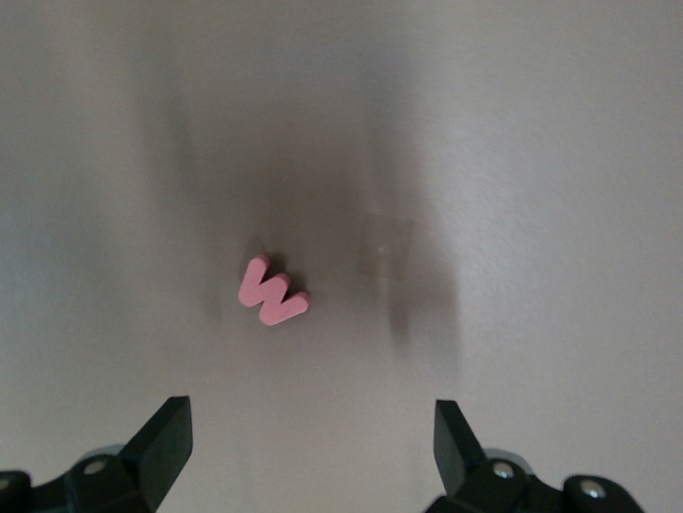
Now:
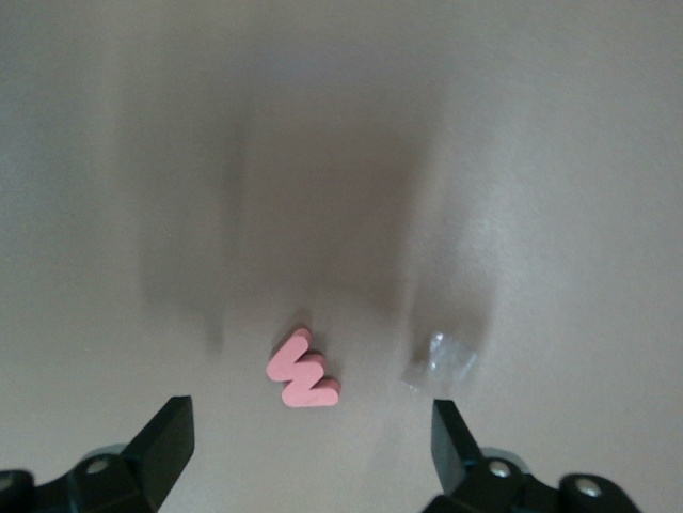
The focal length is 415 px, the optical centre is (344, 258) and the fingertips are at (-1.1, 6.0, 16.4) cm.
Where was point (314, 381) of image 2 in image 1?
[282, 294]
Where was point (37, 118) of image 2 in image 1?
out of view
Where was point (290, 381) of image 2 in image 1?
[262, 301]
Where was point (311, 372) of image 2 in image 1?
[276, 288]
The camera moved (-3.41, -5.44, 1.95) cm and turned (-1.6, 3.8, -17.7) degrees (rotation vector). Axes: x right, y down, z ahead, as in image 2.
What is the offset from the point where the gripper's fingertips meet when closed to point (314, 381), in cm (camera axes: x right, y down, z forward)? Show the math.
In image 1: (282, 294)
Lens distortion: small
Corrected for the turn = (282, 294) rotated by (1.6, -3.8, 17.7) degrees = (248, 258)
Shift in y = 258 - 381 = -123 px
Pixels from centre = 258 - 258 = 0 px
Depth = (focal length * move down - pixels from centre * move ahead) / shift = (415 * (-5.44) - 0 * 1.95) / (-123) = (-2257.6 - 0) / (-123) = -2257.6 / (-123) = 18.4 cm
Right of the camera = (x - centre x) * depth / focal length = (314 - 344) * 18.4 / 415 = -1.3 cm
Down from the camera = (y - centre y) * depth / focal length = (381 - 258) * 18.4 / 415 = 5.5 cm
From the fingertips = (right, down, depth) - fingertips = (-1.3, 5.5, 18.4) - (-1.1, 6.0, 16.4) = (-0.2, -0.5, 2.0) cm
Between the fingers? no
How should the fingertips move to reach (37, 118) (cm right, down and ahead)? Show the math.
In image 1: out of view, so can't triangulate
Estimated depth: about 18.0 cm
Right of the camera: about -13.5 cm
Down from the camera: about -6.2 cm
From the fingertips = (right, down, depth) - fingertips = (-13.5, -6.2, 18.0) - (-1.1, 6.0, 16.4) = (-12.4, -12.2, 1.6) cm
Between the fingers? no
